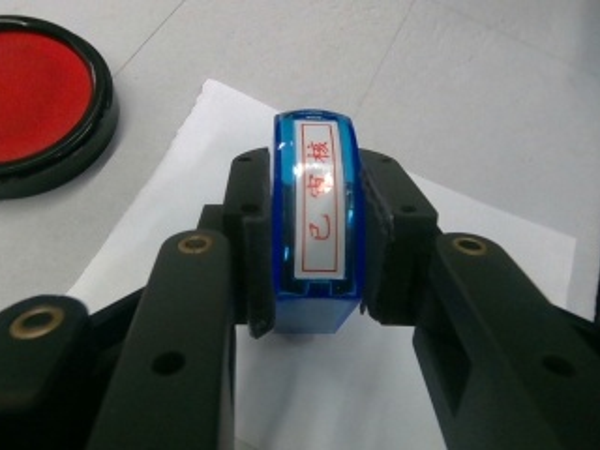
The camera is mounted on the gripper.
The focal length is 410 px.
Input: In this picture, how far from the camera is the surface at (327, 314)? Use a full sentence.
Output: The camera is separated from the surface at (327, 314) by 99 mm.
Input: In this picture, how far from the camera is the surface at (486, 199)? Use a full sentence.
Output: The camera is separated from the surface at (486, 199) by 161 mm.
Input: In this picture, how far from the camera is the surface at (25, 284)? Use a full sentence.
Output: The camera is separated from the surface at (25, 284) by 120 mm.
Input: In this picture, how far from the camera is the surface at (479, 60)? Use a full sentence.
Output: The camera is separated from the surface at (479, 60) by 192 mm.
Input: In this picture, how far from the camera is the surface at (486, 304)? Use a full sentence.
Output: The camera is separated from the surface at (486, 304) by 64 mm.
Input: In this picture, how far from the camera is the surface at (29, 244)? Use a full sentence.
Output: The camera is separated from the surface at (29, 244) by 125 mm.
